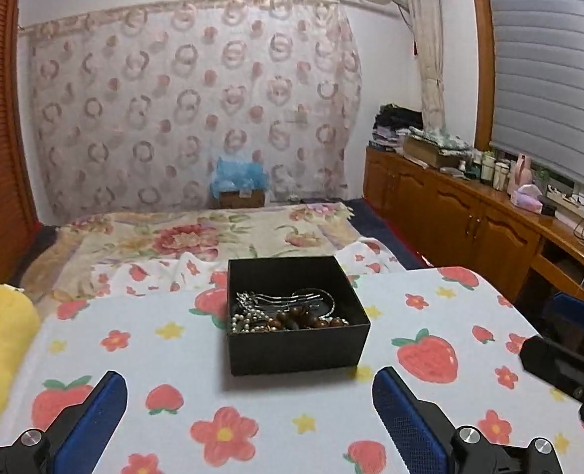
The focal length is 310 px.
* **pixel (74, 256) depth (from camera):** 90.0 cm.
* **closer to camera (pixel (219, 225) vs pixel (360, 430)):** Pixel (360, 430).
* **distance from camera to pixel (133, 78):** 162.1 cm.
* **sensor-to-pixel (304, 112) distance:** 205.2 cm.
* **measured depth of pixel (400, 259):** 108.5 cm.
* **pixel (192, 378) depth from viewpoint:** 25.5 cm.
